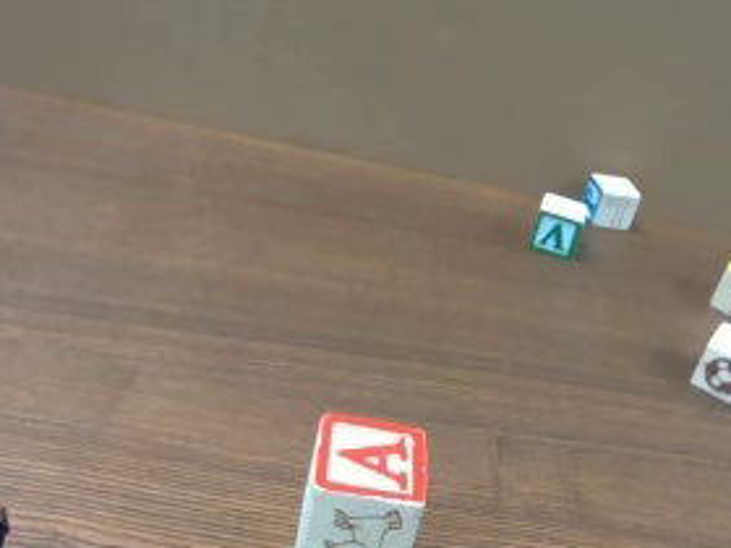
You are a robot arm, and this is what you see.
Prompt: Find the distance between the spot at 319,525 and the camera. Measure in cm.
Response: around 22.0 cm

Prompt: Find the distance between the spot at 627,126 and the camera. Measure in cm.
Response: around 60.4 cm

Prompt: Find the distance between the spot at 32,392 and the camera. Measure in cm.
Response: around 35.5 cm

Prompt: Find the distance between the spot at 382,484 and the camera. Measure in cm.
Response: around 21.9 cm

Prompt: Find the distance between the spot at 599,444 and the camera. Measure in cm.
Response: around 39.6 cm

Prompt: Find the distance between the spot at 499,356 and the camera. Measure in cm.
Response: around 44.1 cm

